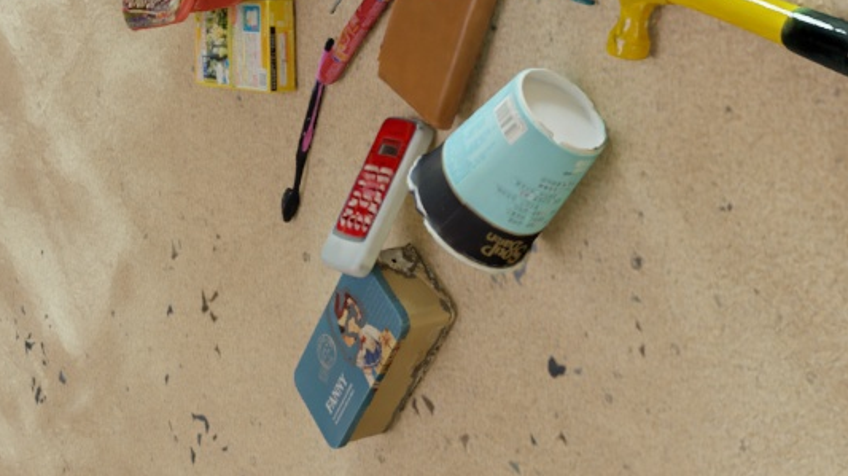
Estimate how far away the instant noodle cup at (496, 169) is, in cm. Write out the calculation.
Edge pixels: (568, 79), (443, 247)
True span ~ 14.9 cm
Span in the image = sqrt((568 - 443)**2 + (247 - 79)**2) = 209 px
Focal length ~ 1460 px
Depth = focal length * true span / span in the image = 1460 * 14.9 / 209 = 104.1 cm
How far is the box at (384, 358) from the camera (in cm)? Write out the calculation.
Edge pixels: (422, 255), (317, 427)
True span ~ 16.8 cm
Span in the image = sqrt((422 - 317)**2 + (427 - 255)**2) = 202 px
Depth = focal length * true span / span in the image = 1460 * 16.8 / 202 = 121.4 cm
